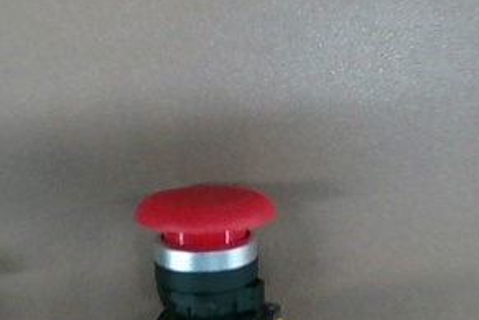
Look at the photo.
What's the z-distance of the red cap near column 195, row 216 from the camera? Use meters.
roughly 0.172 meters
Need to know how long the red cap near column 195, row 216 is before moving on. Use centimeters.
roughly 3.8 centimeters
